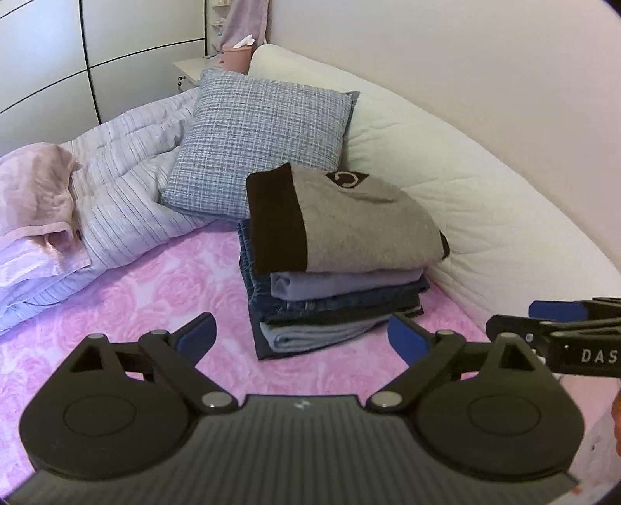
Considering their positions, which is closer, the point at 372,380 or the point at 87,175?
the point at 372,380

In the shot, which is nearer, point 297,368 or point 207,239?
point 297,368

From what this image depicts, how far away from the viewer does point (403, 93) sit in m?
0.754

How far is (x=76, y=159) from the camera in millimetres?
720

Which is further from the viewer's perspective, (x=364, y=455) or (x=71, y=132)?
(x=71, y=132)

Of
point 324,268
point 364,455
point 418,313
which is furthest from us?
point 418,313

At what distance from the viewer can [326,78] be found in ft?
2.654

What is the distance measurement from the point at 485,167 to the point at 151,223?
0.767 m

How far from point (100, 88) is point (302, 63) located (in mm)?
1375

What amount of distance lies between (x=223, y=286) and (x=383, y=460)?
23.80 inches

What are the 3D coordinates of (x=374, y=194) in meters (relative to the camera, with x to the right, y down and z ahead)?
(0.126, -0.093, 0.489)

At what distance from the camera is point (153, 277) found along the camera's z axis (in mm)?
607

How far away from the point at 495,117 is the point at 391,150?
300 mm

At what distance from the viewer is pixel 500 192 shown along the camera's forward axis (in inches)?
20.06

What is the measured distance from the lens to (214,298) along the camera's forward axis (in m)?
0.592

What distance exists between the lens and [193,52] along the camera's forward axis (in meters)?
1.546

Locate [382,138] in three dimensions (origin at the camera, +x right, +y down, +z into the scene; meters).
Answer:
(0.204, -0.275, 0.678)

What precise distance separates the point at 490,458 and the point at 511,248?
60.7 cm

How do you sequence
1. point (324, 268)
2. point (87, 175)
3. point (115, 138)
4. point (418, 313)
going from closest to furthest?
point (324, 268), point (418, 313), point (87, 175), point (115, 138)

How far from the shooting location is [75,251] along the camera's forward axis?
46.8 cm

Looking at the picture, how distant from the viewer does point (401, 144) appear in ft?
2.109

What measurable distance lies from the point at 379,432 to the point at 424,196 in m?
0.640

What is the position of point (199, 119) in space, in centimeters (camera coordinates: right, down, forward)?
(-24.7, -30.7, 62.0)
